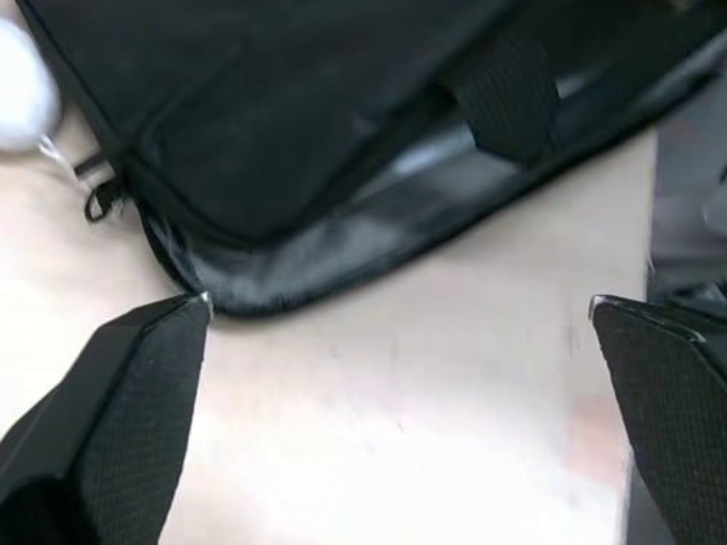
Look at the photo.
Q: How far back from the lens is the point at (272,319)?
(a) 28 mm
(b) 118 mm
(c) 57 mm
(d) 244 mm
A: (d)
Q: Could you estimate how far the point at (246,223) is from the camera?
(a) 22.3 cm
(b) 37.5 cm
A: (a)
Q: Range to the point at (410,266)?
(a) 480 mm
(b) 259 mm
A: (b)
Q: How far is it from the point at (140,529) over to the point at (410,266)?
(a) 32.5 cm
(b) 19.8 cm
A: (b)
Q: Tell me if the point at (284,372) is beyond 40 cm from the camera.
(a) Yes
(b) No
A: (b)
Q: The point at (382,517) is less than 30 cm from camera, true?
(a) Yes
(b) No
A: (a)
